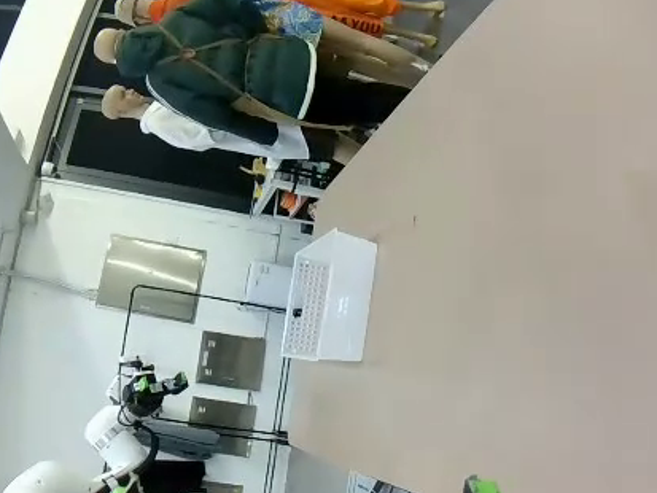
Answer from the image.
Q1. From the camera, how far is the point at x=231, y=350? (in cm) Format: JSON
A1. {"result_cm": 429}

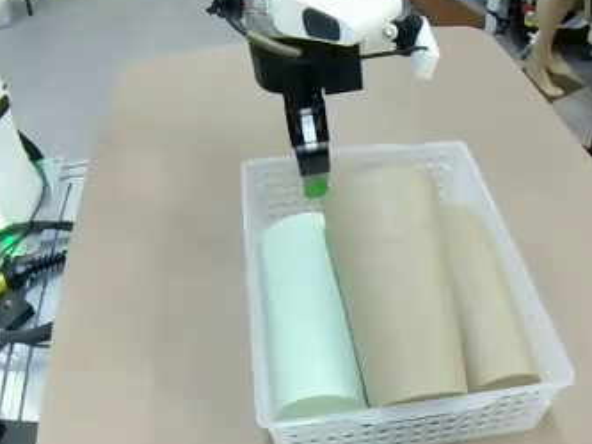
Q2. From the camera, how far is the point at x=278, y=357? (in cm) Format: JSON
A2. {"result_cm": 44}

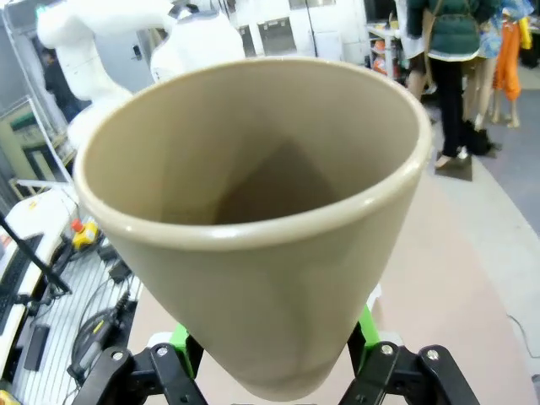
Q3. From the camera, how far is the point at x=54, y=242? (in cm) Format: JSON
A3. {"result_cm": 86}

